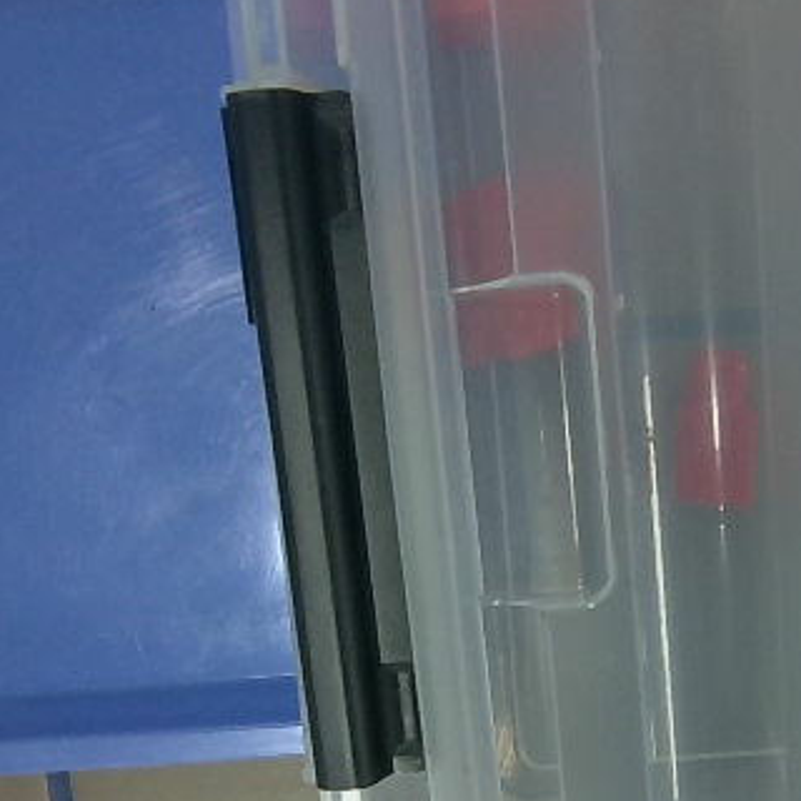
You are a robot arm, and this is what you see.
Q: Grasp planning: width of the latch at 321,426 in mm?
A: roughly 28 mm
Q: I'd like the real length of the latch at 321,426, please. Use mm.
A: That's around 174 mm.
